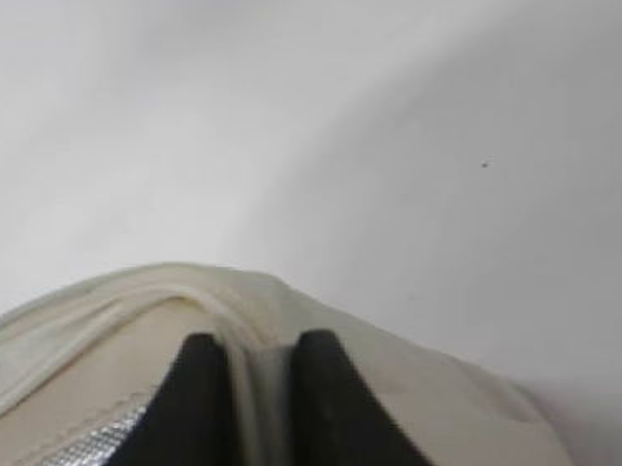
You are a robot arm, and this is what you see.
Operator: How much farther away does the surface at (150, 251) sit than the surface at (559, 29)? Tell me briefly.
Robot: 2.4 inches farther.
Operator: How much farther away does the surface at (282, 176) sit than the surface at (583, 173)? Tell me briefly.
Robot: 2.1 inches farther.
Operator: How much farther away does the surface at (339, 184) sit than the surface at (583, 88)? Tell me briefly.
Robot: 1.3 inches farther.
